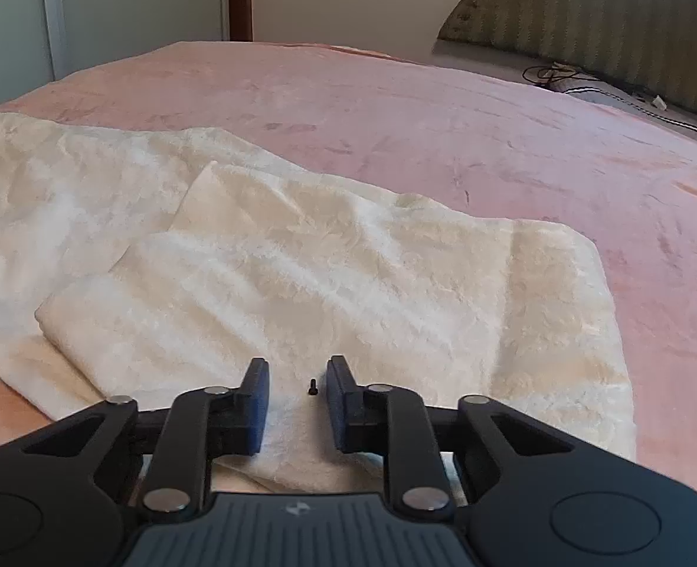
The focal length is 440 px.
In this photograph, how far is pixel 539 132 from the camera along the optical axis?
1.504ft

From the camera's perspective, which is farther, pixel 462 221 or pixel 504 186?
pixel 504 186

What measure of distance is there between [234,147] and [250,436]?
10.15 inches

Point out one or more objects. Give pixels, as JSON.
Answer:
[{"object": "headboard", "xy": [656, 7]}]

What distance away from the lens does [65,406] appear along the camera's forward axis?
0.14 meters

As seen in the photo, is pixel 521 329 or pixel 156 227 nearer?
pixel 521 329

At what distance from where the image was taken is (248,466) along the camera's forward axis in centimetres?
12.9

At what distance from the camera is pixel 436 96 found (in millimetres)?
522

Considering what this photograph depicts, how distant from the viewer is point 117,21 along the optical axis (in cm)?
96.2

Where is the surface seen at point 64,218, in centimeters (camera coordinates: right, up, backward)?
(-17.6, 4.0, -23.3)

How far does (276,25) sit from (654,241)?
1.60m

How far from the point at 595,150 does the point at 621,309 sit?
0.30m

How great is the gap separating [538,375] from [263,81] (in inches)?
19.98

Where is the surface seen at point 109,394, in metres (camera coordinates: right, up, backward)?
(-0.087, -0.042, -0.142)

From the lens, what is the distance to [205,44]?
2.383 ft

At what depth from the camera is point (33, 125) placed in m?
0.31

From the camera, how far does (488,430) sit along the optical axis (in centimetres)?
8.1

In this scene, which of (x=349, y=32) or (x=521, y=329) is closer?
(x=521, y=329)
